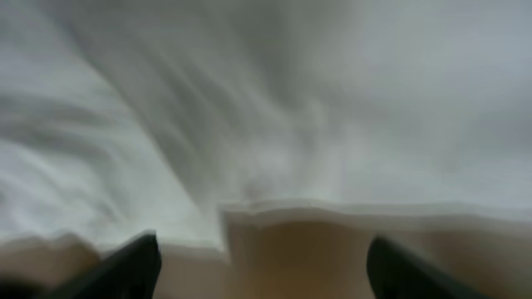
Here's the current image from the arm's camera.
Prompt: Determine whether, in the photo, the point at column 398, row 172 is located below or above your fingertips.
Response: Above.

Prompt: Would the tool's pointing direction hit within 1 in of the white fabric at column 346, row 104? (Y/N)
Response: N.

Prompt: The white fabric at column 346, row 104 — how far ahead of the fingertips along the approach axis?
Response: About 6.2 cm.

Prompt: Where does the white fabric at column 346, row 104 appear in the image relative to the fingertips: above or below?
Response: Above.

